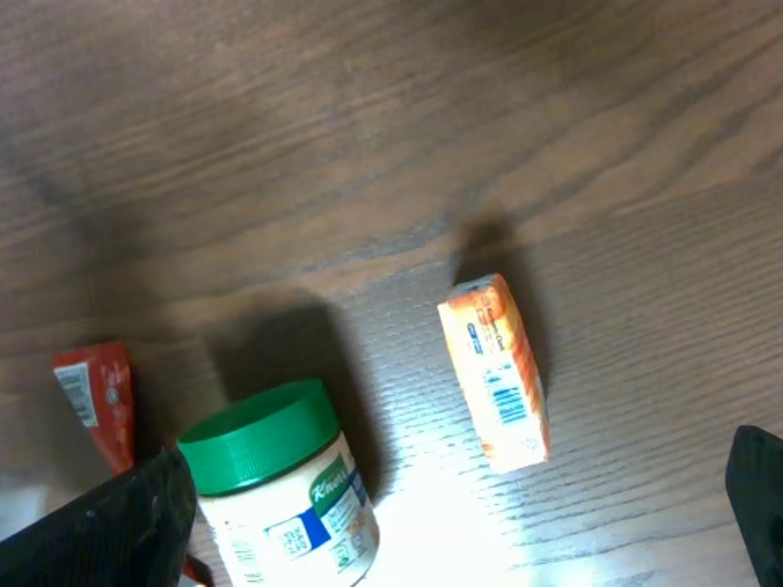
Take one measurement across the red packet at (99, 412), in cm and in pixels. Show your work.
Physical size ≈ 6.1 cm
Endpoints: (87, 348), (111, 467)
Apparent size = √((111 - 87)² + (467 - 348)²) = 121 px
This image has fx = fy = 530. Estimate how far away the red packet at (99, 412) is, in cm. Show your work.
Depth = focal length · physical size / apparent size = 530 · 6.1 / 121 = 26.7 cm
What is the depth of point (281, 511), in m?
0.208
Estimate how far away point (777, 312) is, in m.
0.249
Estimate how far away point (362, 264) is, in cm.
25.9
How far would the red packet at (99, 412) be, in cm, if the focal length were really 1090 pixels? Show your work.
Depth = focal length · physical size / apparent size = 1090 · 6.1 / 121 = 55.0 cm
